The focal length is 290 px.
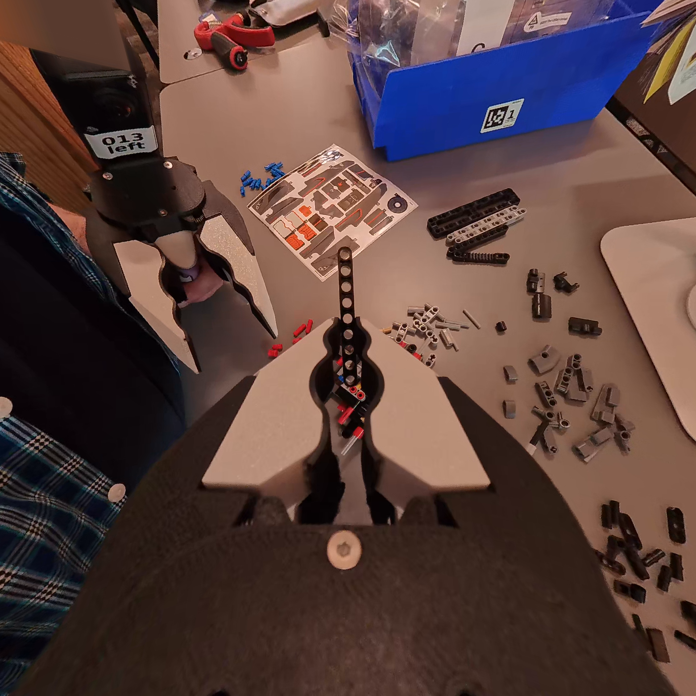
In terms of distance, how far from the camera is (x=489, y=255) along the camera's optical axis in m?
0.306

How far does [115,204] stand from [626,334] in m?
0.431

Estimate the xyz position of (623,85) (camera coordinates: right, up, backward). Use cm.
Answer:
(35.6, 34.0, -37.8)

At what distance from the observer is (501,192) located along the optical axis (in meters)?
0.332

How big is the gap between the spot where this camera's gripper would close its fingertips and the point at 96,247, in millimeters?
181

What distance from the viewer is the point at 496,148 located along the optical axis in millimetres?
367

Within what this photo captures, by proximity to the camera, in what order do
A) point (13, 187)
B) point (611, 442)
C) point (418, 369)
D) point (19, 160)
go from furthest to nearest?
point (19, 160) → point (611, 442) → point (13, 187) → point (418, 369)

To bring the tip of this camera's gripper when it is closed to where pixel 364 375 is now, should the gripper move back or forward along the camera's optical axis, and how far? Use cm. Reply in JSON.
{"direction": "back", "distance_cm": 4.5}

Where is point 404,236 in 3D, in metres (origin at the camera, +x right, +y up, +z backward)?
(0.064, 0.127, -0.335)

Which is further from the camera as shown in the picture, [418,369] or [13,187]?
[13,187]

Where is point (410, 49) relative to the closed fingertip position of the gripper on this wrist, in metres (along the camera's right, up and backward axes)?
(0.060, 0.275, -0.131)

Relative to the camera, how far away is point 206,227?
220 mm

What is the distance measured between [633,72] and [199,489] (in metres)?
0.652

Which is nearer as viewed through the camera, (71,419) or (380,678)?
(380,678)

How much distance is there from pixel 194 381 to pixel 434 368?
24.1cm

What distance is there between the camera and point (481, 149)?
369 millimetres

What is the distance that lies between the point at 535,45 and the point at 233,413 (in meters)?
0.416

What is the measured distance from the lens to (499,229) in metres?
0.316

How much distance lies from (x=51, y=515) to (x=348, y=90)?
0.583 m

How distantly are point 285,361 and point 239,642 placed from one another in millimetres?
71

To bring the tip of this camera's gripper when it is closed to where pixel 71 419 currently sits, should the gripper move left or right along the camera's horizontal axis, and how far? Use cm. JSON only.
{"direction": "left", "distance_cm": 18.3}

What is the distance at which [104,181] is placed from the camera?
0.203 m

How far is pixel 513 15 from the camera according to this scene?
0.847 ft

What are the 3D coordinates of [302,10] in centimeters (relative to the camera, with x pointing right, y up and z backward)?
(-8.0, 58.7, -50.7)

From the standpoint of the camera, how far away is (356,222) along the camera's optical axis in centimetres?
35.0

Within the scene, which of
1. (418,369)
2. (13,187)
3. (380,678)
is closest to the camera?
(380,678)
